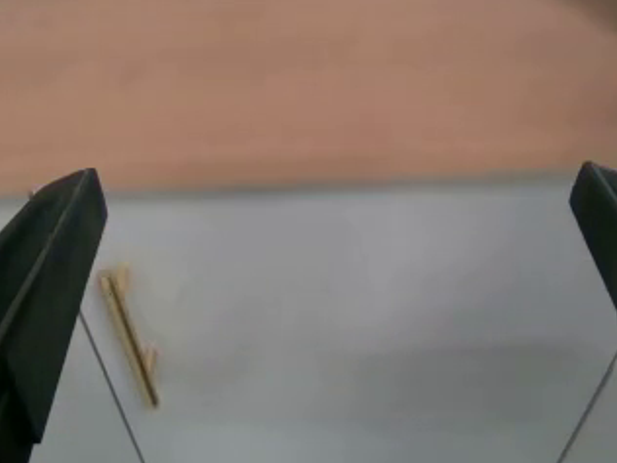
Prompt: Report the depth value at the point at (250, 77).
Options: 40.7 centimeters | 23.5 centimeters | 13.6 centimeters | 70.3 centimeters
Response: 40.7 centimeters

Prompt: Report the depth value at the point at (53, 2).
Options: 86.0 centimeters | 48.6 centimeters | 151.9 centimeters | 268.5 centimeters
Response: 48.6 centimeters

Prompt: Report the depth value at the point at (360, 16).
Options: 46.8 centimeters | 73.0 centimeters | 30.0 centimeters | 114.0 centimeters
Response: 46.8 centimeters

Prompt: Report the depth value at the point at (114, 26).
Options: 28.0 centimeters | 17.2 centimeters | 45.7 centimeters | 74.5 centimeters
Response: 45.7 centimeters

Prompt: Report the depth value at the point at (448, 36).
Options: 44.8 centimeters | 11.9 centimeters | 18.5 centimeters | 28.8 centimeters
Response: 44.8 centimeters

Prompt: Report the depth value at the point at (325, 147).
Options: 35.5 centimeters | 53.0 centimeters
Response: 35.5 centimeters

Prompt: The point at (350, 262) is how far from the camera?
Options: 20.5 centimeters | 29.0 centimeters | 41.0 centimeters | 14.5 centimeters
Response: 41.0 centimeters

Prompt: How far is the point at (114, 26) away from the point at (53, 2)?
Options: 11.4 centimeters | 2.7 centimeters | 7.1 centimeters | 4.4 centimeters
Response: 7.1 centimeters

